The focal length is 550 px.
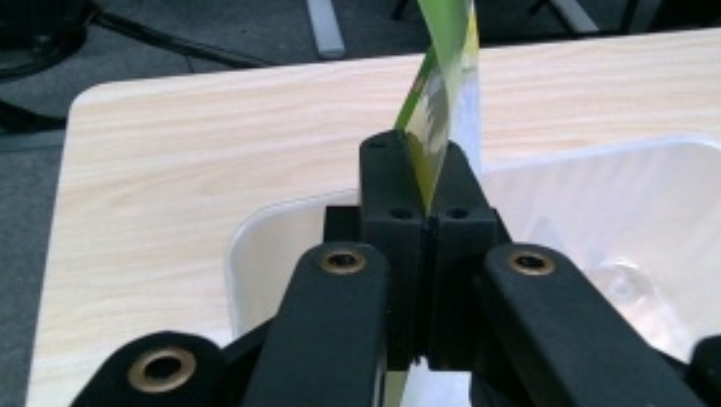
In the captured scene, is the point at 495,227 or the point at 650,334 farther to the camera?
the point at 650,334

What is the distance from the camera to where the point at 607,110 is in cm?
40.5

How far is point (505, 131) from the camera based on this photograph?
38.2 cm

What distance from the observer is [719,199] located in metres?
0.26

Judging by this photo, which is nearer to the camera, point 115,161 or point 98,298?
point 98,298

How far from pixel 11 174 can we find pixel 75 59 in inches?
14.60

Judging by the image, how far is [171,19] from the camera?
1479mm

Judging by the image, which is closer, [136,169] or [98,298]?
[98,298]

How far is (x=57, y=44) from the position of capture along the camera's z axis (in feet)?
4.31

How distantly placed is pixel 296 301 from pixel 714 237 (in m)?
0.27

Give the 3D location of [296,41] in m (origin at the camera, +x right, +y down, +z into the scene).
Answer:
(-0.170, -0.434, 1.460)

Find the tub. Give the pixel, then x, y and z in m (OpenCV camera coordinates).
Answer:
[719, 204], at (0.169, 0.001, 0.258)

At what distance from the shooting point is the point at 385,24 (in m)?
1.53

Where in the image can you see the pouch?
[436,26]

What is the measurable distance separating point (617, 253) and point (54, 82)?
1337 mm

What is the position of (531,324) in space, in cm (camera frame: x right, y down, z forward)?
(2.0, 1.4, 6.5)

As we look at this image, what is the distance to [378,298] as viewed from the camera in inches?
2.73

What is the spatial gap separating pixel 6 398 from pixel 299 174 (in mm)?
776

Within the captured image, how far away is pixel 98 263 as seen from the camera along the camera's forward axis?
11.67 inches
